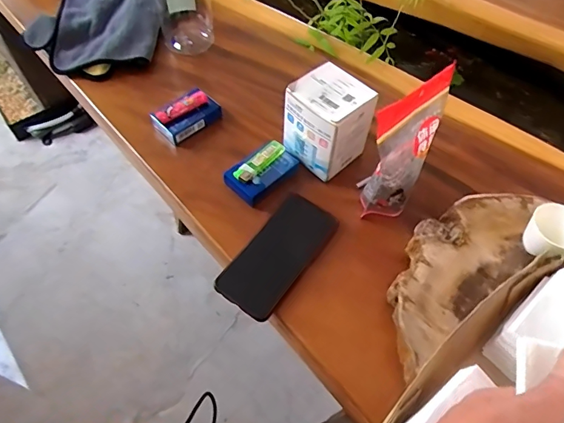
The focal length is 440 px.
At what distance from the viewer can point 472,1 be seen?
0.831 m

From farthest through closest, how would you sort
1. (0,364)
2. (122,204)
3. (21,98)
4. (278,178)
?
(21,98) > (122,204) > (0,364) > (278,178)

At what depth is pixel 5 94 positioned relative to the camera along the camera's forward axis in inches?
64.12

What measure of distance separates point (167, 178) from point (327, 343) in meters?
0.313

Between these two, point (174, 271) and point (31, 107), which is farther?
point (31, 107)

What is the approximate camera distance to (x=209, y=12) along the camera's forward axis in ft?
2.412

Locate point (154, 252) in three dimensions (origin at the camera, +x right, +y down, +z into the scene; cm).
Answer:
(-40.3, 13.0, 138.2)

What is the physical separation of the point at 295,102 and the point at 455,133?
0.239 meters

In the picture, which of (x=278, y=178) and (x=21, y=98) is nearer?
(x=278, y=178)

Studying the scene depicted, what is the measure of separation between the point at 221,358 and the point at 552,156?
36.81 inches

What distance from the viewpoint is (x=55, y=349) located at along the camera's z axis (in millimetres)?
1175

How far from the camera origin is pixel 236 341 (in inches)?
47.86

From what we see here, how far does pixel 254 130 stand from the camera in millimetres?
657

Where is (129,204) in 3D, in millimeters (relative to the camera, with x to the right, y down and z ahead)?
(-504, -22, 1443)

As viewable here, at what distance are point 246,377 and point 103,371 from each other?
0.379m

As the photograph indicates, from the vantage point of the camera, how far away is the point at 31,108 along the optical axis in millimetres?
1525

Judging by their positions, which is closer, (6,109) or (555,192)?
(555,192)

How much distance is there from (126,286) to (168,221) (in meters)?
0.235

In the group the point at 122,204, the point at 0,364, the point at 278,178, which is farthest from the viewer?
the point at 122,204

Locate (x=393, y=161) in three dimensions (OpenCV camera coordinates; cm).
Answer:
(12.3, -5.6, 48.0)

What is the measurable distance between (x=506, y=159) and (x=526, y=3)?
484 millimetres

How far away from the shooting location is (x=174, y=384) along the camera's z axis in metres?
1.185

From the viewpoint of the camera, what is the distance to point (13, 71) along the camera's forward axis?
64.25 inches
